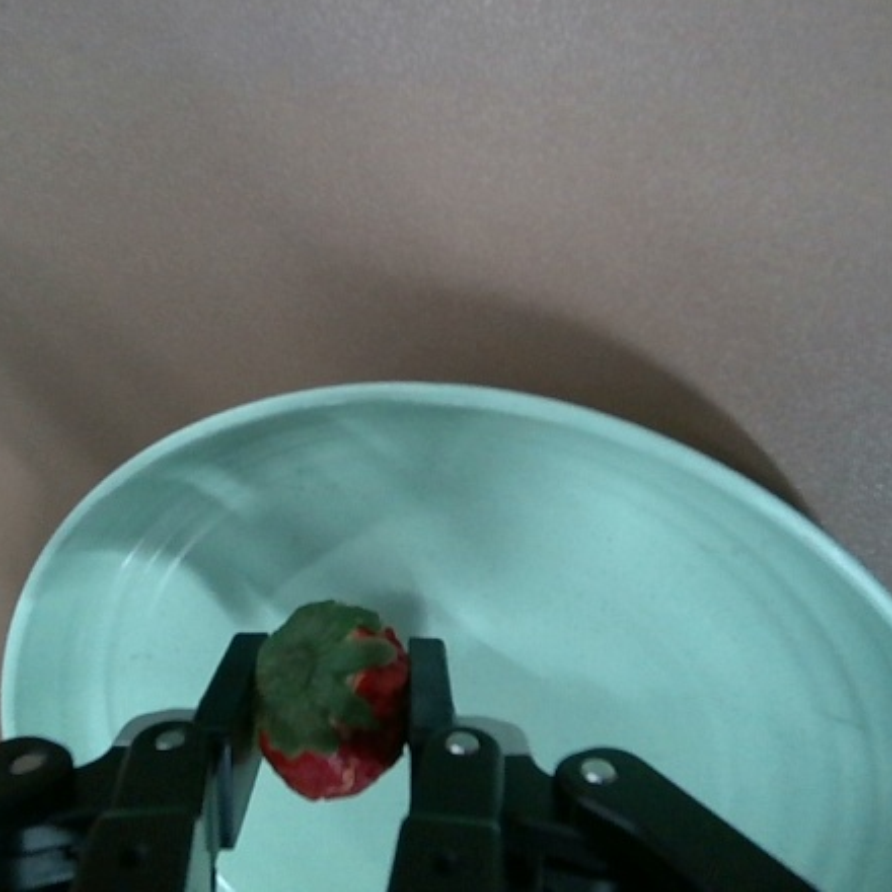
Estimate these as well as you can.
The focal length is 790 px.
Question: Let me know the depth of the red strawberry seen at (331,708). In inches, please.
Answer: 5.3 in or so.

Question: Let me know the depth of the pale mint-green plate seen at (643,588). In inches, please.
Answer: 6.0 in or so.

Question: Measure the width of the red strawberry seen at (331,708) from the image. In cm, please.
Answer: That'd be about 2.7 cm.

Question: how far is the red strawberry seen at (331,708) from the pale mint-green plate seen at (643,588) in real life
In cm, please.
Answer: Best guess: 6.4 cm.

